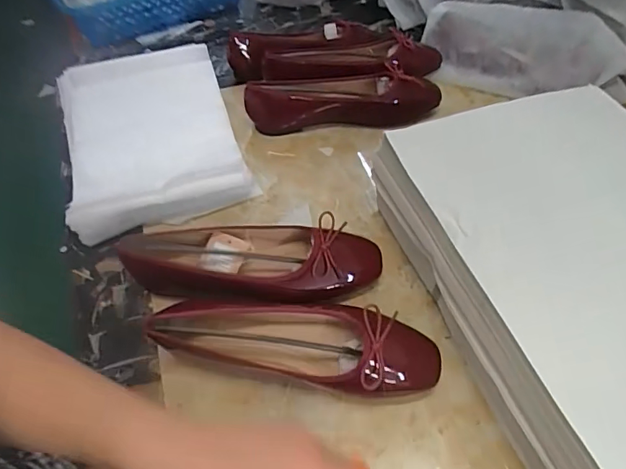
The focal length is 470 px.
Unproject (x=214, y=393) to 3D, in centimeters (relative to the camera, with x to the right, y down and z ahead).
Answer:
(-9.4, 15.1, 44.7)

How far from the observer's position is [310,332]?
0.453 meters

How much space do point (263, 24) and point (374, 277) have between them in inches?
22.75

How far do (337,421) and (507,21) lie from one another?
22.72 inches

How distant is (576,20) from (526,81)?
9.4 centimetres

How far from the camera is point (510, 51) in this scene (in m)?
0.661

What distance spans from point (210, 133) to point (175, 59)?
6.30 inches

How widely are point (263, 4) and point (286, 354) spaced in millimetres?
711

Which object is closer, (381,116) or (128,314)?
(128,314)

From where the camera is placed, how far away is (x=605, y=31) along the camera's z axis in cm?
61.9

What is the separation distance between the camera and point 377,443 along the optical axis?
0.414 metres

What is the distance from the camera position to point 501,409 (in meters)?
0.428

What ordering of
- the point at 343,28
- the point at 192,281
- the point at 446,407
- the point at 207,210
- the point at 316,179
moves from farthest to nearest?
the point at 343,28 → the point at 316,179 → the point at 207,210 → the point at 192,281 → the point at 446,407

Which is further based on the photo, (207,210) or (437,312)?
(207,210)

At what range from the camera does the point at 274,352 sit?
1.478 feet

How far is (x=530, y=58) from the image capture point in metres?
0.668

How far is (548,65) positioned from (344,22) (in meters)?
0.322

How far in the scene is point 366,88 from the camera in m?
0.656

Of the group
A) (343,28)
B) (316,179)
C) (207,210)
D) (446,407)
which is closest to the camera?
(446,407)

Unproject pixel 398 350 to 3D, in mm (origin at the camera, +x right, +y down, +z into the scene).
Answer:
(78, 106, 431)

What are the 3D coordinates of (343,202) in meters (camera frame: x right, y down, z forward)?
(0.038, -0.041, 0.596)

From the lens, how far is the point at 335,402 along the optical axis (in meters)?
0.438

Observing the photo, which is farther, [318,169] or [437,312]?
[318,169]
